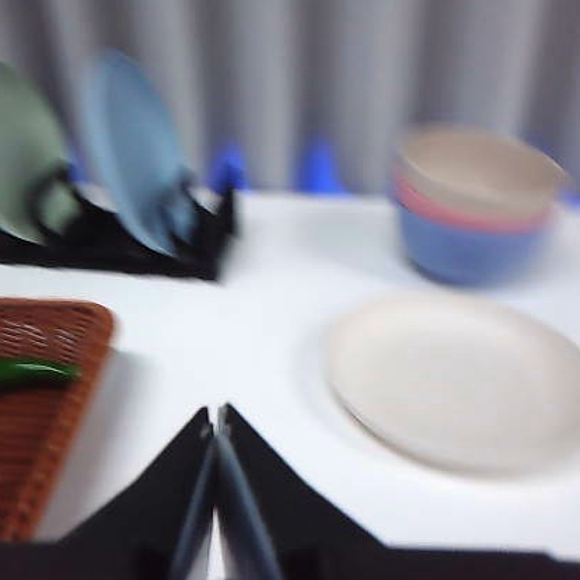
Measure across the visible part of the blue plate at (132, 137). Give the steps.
True span ≈ 18.6 cm
Edges: (99, 60), (174, 248)
Span in pixels = sqrt((174 - 99)^2 + (248 - 60)^2) = 202 px
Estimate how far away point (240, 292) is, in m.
0.622
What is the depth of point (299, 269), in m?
0.659
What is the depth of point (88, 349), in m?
0.433
